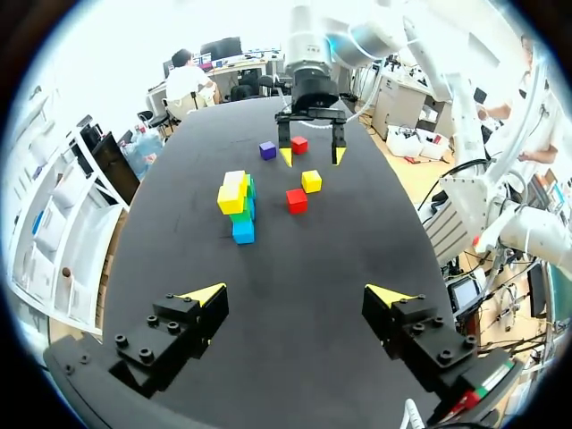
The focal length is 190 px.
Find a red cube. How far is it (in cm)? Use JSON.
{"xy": [297, 197], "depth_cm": 32.8}
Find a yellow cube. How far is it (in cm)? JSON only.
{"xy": [231, 200], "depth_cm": 25.0}
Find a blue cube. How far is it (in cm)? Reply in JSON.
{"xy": [243, 230], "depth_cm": 28.7}
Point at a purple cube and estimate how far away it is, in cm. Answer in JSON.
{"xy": [266, 147], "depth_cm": 41.3}
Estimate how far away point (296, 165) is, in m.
0.42
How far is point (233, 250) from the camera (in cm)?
30.3
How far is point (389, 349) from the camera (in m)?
0.07
